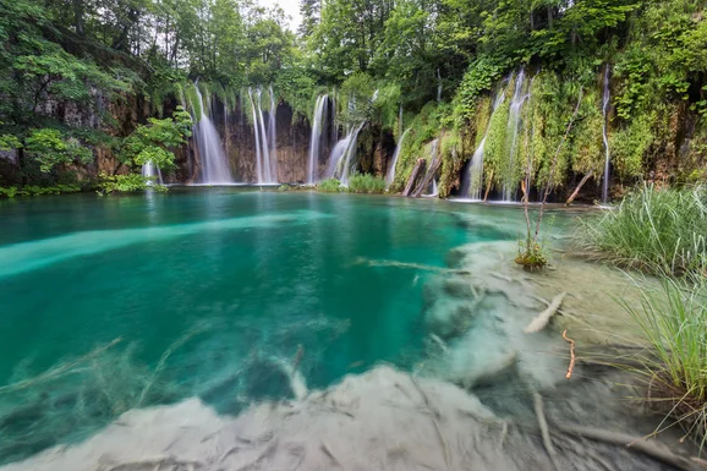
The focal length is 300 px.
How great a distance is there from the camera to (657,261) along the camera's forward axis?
3.29 meters

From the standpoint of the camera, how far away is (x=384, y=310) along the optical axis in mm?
2945

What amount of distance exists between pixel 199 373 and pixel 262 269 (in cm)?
222

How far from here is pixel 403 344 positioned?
92.2 inches

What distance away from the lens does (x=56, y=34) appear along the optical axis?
1294cm

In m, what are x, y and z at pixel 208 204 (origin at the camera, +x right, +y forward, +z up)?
(-5.38, 11.11, 1.13)

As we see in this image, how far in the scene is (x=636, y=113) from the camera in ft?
27.4

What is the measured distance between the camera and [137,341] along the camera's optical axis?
2.37 m

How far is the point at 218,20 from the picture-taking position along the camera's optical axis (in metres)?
23.6

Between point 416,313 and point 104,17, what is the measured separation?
85.6 feet

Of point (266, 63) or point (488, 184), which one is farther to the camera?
point (266, 63)

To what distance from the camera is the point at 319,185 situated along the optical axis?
17.5 metres

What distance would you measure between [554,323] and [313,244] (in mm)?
3946

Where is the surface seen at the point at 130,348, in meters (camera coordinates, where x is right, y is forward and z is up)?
(-1.70, 2.28, -0.85)

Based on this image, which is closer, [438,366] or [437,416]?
[437,416]

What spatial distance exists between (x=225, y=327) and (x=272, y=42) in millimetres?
29879

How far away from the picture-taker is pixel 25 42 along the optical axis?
10697 millimetres

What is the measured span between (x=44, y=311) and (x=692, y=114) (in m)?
13.1

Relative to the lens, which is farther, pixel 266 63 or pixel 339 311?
pixel 266 63

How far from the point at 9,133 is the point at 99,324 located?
43.5 ft

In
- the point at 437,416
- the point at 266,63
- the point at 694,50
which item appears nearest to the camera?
the point at 437,416

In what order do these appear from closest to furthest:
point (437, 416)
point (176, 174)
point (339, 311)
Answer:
point (437, 416) < point (339, 311) < point (176, 174)

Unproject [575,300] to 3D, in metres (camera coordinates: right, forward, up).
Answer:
(2.06, 2.83, -0.60)
